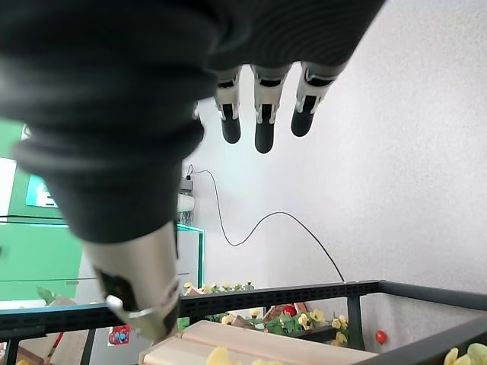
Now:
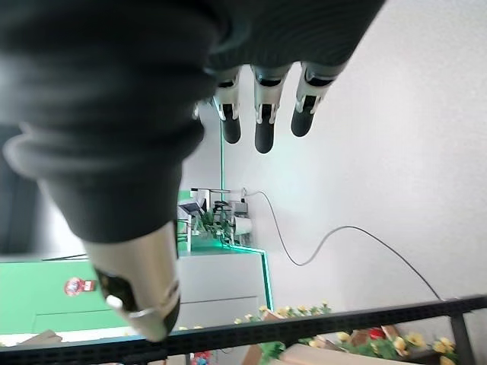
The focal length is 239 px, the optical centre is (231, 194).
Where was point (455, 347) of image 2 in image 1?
[348, 324]
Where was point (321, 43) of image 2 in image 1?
on the gripper
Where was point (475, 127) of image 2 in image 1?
[398, 134]
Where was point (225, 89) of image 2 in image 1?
on the gripper
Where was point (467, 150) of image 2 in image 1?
[388, 154]
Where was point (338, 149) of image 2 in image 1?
[284, 138]
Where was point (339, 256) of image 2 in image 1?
[269, 239]
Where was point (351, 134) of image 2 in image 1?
hidden
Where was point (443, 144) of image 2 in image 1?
[370, 146]
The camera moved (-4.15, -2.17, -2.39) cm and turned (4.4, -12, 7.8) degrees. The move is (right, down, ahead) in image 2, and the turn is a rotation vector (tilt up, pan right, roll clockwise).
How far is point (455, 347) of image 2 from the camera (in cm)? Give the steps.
In image 1: (348, 324)
Lens distortion: small
With the camera's turn undone = (348, 324) rotated by (-4.4, 12, -7.8) degrees = (449, 347)
Shift in x = 449 - 455 = -6 px, too small to triangulate
Depth by eye ≈ 53.7 cm
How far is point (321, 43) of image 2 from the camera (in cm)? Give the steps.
In image 1: it moves with the camera, so can't triangulate
Depth by eye ≈ 7.3 cm
